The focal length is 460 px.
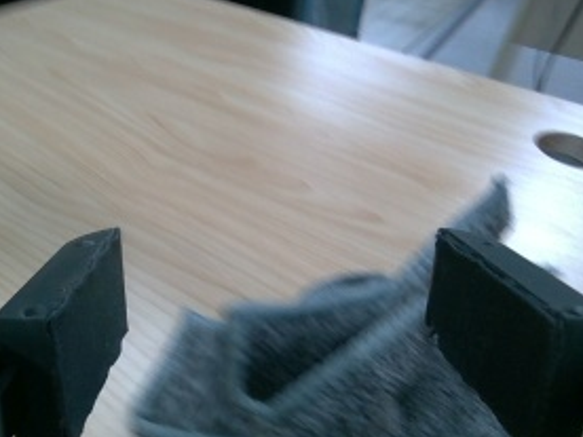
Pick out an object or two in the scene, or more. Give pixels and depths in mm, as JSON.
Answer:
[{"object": "cloth", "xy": [343, 397], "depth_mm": 157}]

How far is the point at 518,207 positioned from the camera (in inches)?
11.93

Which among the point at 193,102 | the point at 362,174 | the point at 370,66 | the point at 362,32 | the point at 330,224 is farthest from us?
the point at 362,32

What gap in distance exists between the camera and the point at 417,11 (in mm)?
2470

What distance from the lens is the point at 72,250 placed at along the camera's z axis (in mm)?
84

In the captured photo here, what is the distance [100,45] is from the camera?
428 millimetres

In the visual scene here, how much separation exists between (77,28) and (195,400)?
1.390ft

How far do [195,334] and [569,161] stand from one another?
296mm

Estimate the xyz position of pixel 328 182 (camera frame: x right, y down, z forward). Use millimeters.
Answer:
(23, -23, 302)

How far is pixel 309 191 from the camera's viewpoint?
0.292 metres

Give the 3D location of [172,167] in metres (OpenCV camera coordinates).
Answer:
(-0.079, -0.033, 0.296)

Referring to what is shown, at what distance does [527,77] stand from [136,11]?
1320 mm

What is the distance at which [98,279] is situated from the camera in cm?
8.0

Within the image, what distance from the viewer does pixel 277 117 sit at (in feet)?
1.166

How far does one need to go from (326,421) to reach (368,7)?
103.24 inches

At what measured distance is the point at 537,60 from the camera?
143.1 cm

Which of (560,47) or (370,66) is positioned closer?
(370,66)

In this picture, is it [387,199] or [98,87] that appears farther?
[98,87]
